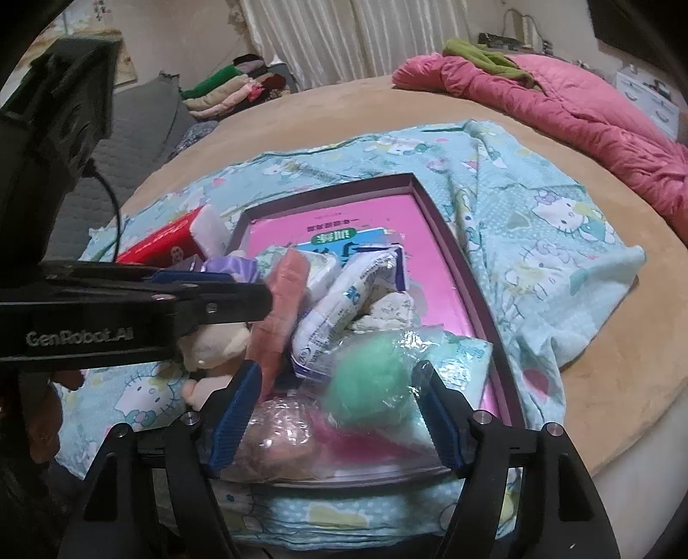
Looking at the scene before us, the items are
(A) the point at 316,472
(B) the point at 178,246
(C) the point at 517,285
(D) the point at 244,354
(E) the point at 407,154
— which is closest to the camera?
(A) the point at 316,472

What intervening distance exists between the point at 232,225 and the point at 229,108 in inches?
65.33

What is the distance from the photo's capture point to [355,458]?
14.6cm

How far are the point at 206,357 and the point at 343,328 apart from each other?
9.2 cm

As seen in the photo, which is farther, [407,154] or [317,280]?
[407,154]

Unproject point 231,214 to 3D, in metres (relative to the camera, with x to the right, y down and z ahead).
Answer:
(-0.180, -0.132, 0.401)

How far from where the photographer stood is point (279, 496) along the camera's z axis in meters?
0.134

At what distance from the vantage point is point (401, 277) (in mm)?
187

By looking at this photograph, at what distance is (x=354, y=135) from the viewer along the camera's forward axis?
50.4 cm

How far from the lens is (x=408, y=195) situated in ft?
0.993

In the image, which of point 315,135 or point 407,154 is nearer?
point 407,154

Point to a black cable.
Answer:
(117, 210)

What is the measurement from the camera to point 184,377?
22.6 cm

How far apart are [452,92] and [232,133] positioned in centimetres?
85.7

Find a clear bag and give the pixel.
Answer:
(370,379)

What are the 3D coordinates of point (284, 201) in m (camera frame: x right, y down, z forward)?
(-0.069, -0.117, 0.316)

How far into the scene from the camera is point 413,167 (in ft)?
1.193

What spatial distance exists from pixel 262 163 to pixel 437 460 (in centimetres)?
58.8

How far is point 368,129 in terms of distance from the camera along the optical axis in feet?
1.711
